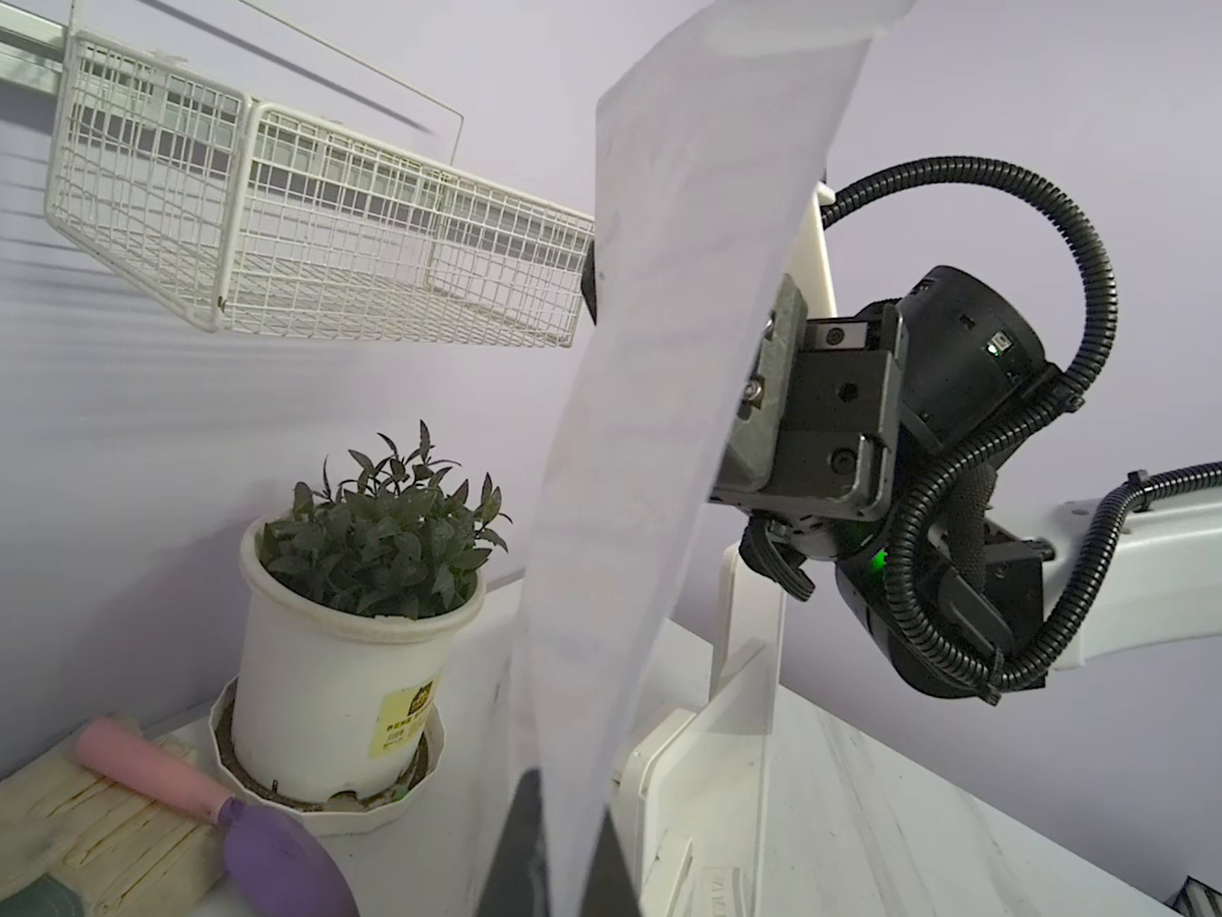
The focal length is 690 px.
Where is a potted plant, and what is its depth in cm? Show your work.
Location: (362, 571)
Edges: (241, 558), (448, 652)
Span in pixels = sqrt((448 - 241)**2 + (652 - 558)**2) = 227 px
Real span ~ 14.1 cm
Distance = focal length * real span / span in pixels = 690 * 14.1 / 227 = 42.9 cm
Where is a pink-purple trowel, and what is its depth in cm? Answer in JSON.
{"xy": [280, 864], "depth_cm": 37.6}
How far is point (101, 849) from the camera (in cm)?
37.5
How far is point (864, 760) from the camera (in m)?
0.698
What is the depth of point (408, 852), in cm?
44.6
